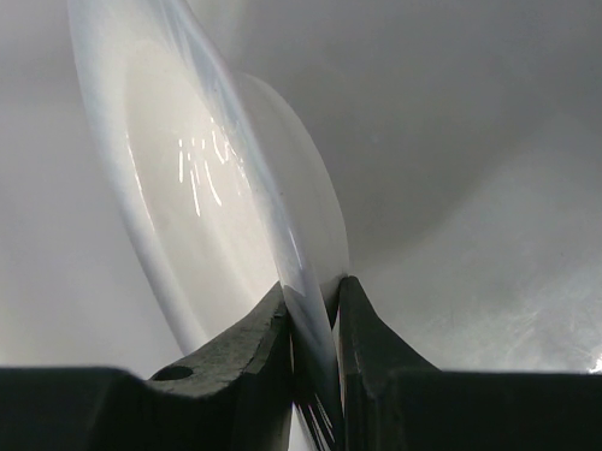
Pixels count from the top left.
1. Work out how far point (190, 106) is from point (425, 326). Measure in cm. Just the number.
14.0
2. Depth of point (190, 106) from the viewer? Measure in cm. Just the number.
19.3
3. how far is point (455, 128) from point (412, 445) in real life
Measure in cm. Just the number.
16.7
